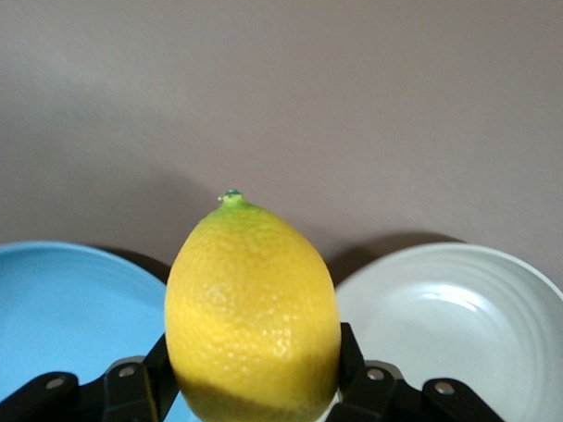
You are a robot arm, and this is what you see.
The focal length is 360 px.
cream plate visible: Y.
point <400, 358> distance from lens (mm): 231
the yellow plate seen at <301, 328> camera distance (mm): Yellow plate not visible.
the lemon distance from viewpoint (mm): 110
